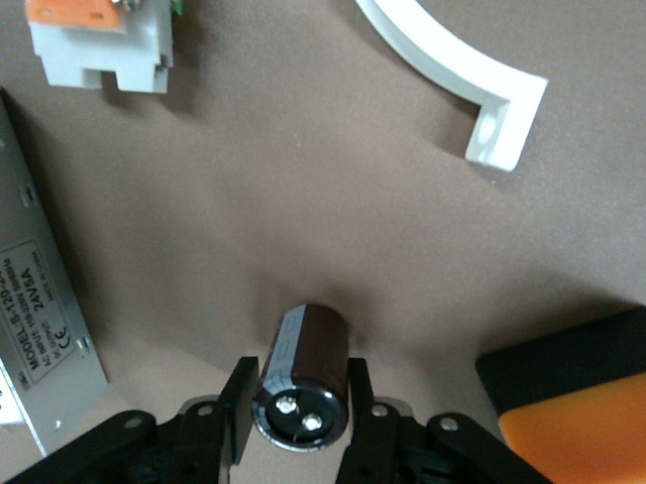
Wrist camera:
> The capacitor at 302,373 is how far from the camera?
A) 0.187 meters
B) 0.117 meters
B
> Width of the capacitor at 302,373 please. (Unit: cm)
2.7 centimeters
